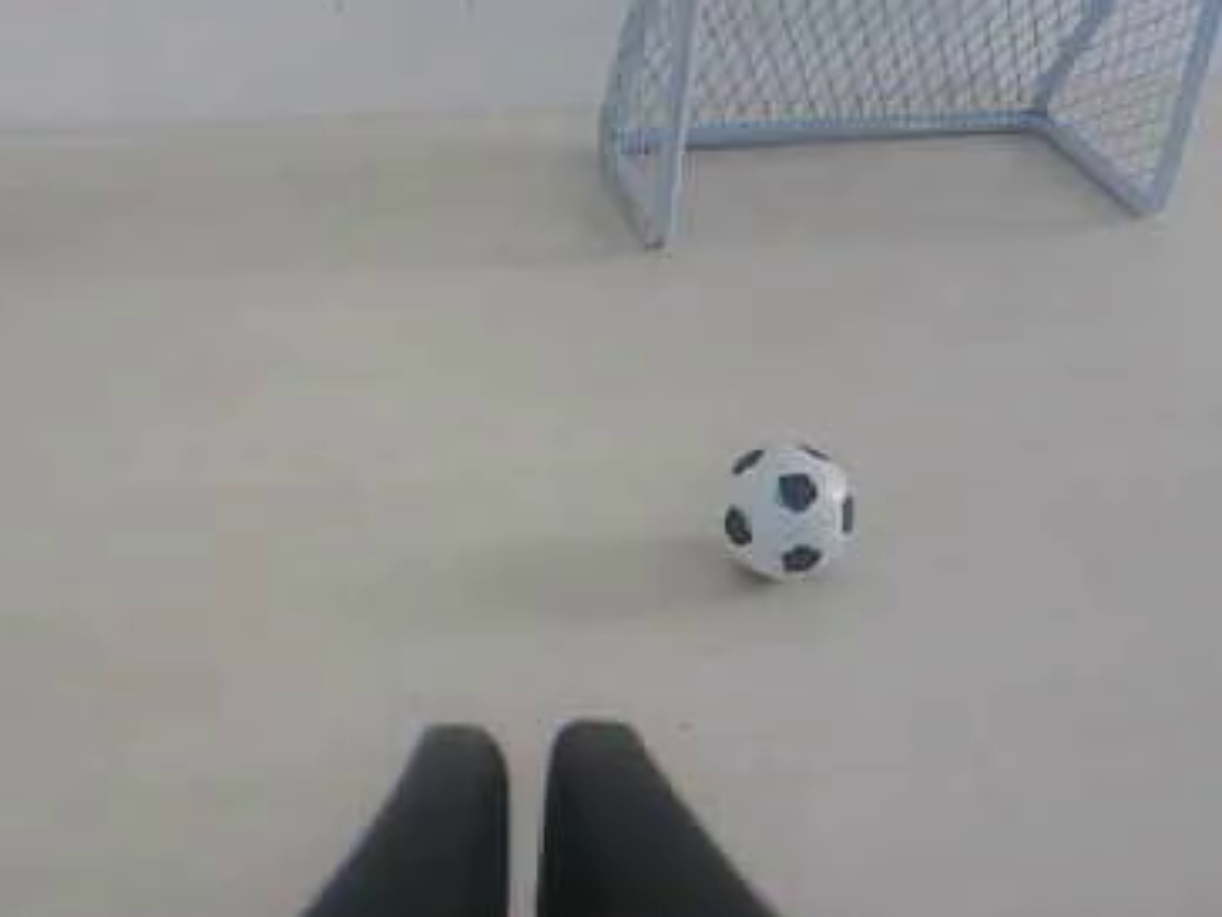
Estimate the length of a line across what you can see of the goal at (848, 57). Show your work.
Actual size ≈ 21.6 cm
Endpoints: (614, 63), (1215, 50)
Apparent size = √((1215 − 614)² + (63 − 50)²) = 601 px
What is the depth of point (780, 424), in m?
0.497
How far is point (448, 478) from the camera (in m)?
0.468
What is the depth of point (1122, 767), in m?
0.379
